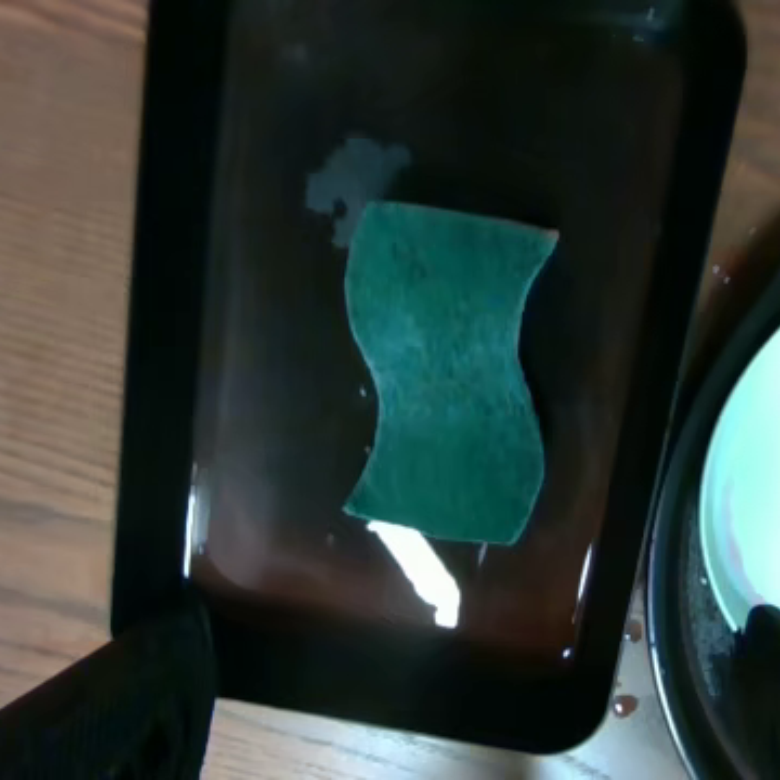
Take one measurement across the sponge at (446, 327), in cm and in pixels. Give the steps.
Physical size ≈ 11.4 cm
Edges: (435, 535), (453, 213)
Size in the image = √((453 - 435)² + (535 - 213)²) = 323 px
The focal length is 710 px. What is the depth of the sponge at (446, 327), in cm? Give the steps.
Distance from the camera = focal length × physical size / size in the image = 710 × 11.4 / 323 = 25.1 cm
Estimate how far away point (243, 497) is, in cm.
28.9
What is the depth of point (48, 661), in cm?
30.9
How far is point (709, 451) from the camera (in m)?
0.253
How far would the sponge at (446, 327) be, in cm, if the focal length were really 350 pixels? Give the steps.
Distance from the camera = focal length × physical size / size in the image = 350 × 11.4 / 323 = 12.4 cm
